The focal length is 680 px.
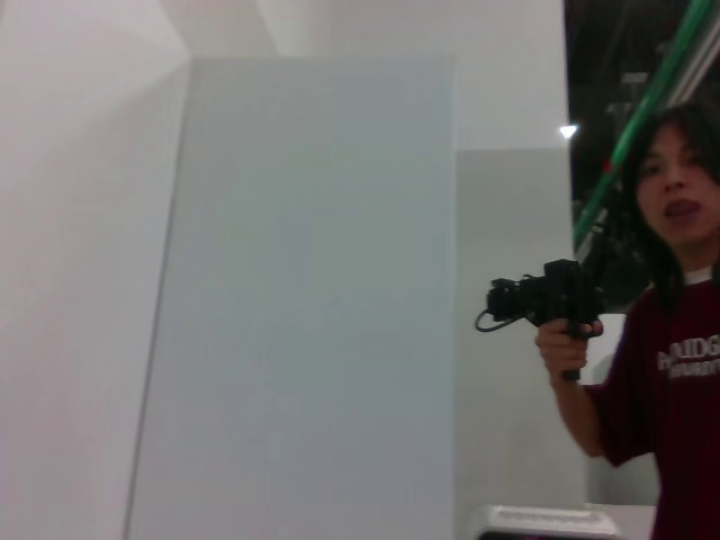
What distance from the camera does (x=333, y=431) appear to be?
864 mm

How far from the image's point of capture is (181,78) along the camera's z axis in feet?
3.274

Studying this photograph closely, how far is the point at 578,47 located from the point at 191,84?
12.457ft

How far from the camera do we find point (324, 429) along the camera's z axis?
2.838 feet

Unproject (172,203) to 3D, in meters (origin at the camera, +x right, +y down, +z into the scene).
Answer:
(-0.252, -0.099, 0.964)

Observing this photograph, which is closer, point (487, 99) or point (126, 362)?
point (126, 362)

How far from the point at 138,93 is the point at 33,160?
244mm

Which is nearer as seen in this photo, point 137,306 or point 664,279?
point 137,306

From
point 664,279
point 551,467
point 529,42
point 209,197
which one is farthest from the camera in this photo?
point 529,42

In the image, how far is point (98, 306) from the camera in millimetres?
774

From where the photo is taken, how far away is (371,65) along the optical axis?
1012mm

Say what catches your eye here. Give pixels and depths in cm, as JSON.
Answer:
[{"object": "wall panel", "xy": [316, 316], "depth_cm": 90.8}, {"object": "person", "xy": [664, 339], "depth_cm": 111.5}]

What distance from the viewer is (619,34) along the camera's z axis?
4072 mm

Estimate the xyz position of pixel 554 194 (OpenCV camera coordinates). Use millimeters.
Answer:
(593, -234, 2029)

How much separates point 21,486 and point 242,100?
600mm

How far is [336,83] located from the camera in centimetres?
100.7

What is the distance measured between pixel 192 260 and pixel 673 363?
75.8 centimetres

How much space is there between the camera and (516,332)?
1.944 meters
